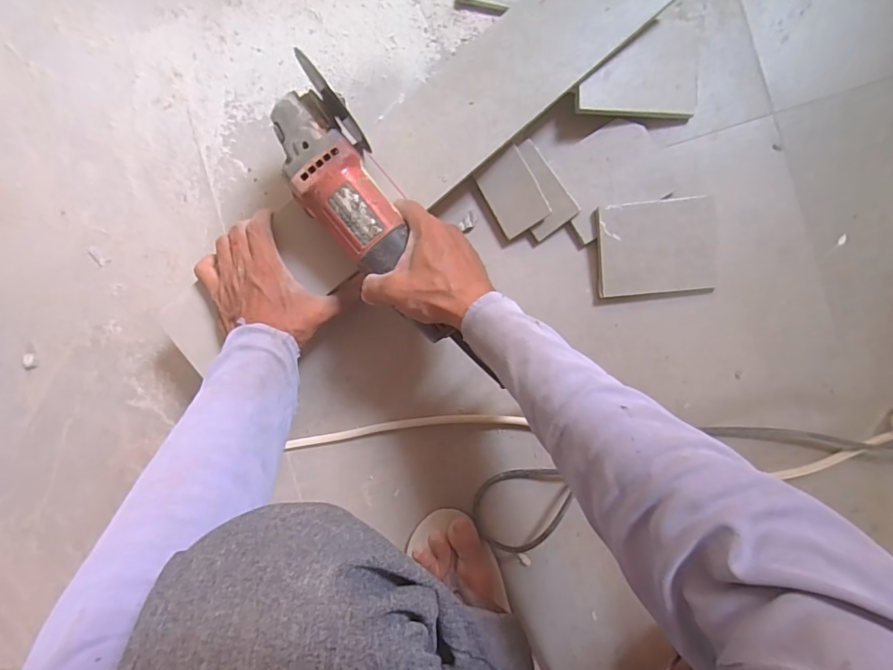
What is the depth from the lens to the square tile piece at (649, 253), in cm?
47.9
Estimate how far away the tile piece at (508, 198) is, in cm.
49.0
